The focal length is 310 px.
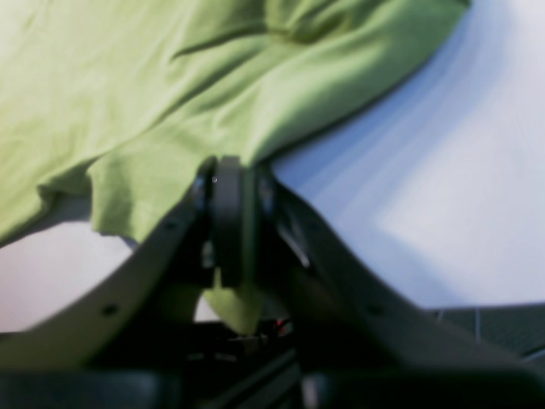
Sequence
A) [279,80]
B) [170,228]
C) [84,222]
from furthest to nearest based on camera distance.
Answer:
[84,222] → [279,80] → [170,228]

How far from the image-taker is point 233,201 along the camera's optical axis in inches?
3.60

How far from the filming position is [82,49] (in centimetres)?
21.4

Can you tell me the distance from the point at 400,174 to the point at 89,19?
0.237 metres

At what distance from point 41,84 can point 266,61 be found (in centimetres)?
22.9

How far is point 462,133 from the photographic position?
9.9 centimetres

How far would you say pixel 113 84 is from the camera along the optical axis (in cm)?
18.9

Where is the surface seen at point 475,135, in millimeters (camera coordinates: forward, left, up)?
(97, -59, 20)

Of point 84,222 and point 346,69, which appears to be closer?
point 346,69

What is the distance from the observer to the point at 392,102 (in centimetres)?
10.8

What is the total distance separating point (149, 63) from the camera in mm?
171

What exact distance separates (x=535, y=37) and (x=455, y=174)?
1.58 inches

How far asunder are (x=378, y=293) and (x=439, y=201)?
5.1 cm

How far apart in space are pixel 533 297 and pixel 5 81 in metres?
0.417

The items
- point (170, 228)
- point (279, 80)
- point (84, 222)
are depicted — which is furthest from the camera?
point (84, 222)

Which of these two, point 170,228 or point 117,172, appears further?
point 117,172

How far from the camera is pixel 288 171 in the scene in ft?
0.404

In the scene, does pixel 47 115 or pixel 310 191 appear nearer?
pixel 310 191

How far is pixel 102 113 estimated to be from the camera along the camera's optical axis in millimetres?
192

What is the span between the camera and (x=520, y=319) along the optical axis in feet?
2.188

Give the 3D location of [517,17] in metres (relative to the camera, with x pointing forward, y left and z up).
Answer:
(0.093, -0.068, 0.052)

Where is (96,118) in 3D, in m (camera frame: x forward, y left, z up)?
(0.195, 0.117, 0.057)

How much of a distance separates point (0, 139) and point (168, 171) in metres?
0.265
